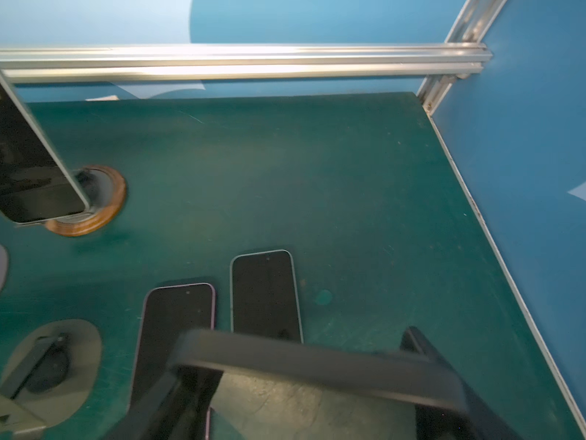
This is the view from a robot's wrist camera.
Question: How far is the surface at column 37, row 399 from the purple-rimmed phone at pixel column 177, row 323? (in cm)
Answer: 12.1cm

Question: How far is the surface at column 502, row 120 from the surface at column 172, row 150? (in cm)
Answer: 46.4cm

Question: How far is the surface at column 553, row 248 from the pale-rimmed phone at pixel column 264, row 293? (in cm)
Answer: 33.3cm

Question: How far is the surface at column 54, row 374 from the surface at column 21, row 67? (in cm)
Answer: 33.7cm

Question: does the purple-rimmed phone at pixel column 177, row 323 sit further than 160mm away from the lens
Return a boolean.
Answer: True

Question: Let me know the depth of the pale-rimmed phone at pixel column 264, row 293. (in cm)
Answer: 28.1cm

